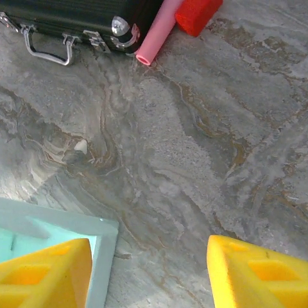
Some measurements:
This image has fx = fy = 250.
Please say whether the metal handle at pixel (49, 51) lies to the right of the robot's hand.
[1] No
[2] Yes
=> [1] No
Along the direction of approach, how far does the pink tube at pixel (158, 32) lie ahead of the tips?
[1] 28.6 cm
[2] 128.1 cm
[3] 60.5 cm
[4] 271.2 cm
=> [1] 28.6 cm
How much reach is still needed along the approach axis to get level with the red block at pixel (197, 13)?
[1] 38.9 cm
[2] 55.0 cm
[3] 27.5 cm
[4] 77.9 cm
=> [3] 27.5 cm
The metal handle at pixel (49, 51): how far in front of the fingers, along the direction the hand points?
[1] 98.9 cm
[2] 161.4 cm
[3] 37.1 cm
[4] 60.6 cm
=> [3] 37.1 cm
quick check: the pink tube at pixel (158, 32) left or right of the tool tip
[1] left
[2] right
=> [2] right
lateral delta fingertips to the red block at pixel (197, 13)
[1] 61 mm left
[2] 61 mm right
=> [2] 61 mm right
